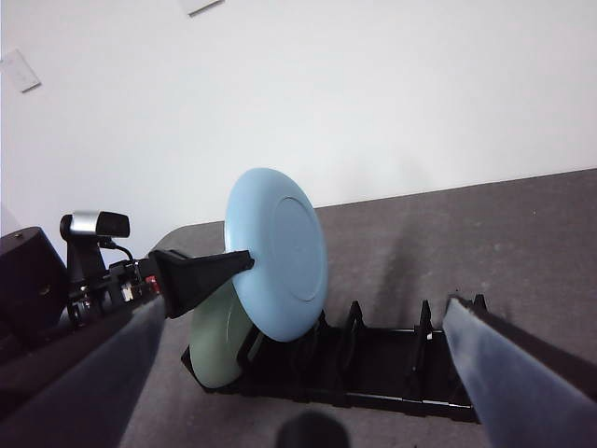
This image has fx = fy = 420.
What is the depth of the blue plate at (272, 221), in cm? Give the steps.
Actual size ≈ 18.4 cm
Edges: (259, 168), (295, 337)
Size in the image = √((295 - 259)² + (337 - 168)²) = 173 px
Depth = focal length · actual size / size in the image = 420 · 18.4 / 173 = 44.7 cm
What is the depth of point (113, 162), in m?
1.12
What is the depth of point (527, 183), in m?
0.77
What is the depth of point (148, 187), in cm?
113.3
